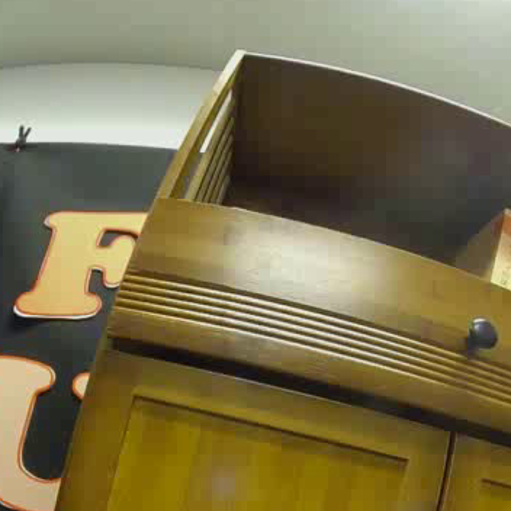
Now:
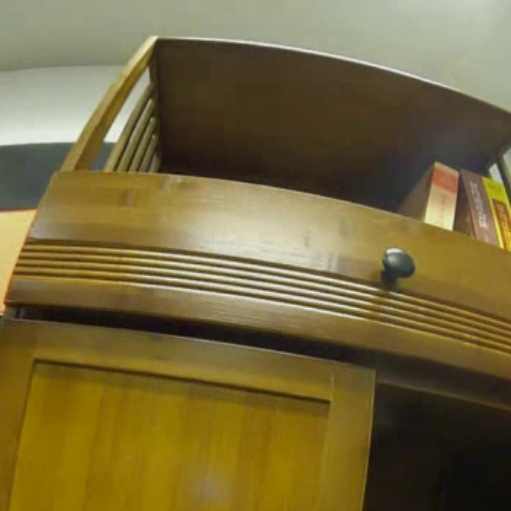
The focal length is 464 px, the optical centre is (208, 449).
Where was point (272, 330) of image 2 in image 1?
[361, 389]
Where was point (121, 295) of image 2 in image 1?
[224, 341]
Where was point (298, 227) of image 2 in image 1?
[391, 286]
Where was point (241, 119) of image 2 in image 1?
[318, 144]
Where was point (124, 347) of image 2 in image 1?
[224, 393]
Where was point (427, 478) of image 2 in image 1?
out of view
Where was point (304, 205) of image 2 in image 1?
[397, 263]
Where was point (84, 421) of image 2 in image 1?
[181, 462]
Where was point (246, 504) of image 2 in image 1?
out of view
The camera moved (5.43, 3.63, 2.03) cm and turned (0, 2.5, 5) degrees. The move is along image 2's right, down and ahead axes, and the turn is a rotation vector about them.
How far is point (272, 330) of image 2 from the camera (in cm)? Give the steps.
Match in image 1: (361, 389)
Lens distortion: too large to triangulate
Depth by eye ~ 32.5 cm
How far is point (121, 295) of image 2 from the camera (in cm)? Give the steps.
Match in image 1: (224, 341)
Lens distortion: too large to triangulate
Depth by eye ~ 31.8 cm
